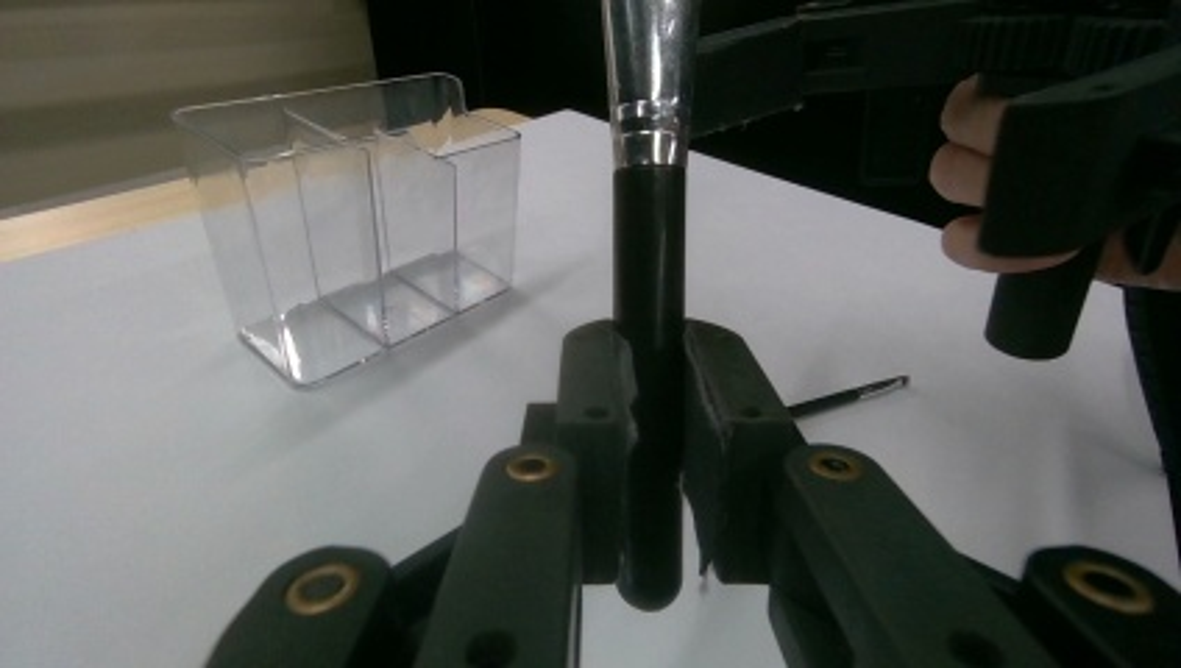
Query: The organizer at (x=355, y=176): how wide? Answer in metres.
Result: Around 0.131 m, I'd say.
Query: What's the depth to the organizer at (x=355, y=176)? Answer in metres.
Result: Roughly 0.222 m.
